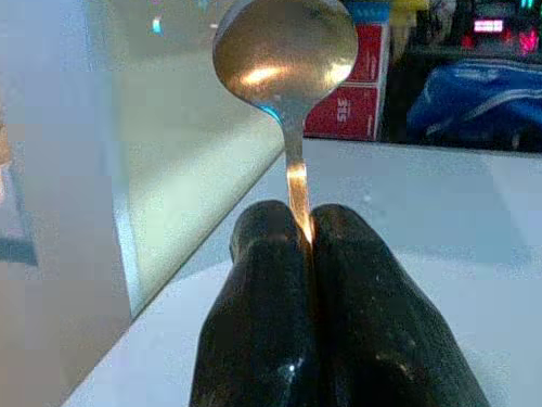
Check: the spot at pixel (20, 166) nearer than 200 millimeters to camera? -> No
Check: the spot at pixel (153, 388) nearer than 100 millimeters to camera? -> No
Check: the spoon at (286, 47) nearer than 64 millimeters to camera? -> No
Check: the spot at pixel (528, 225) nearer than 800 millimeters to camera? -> Yes
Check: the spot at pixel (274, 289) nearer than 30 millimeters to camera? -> No
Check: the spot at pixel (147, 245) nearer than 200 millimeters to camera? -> No
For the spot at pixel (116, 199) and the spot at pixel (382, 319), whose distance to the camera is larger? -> The spot at pixel (116, 199)
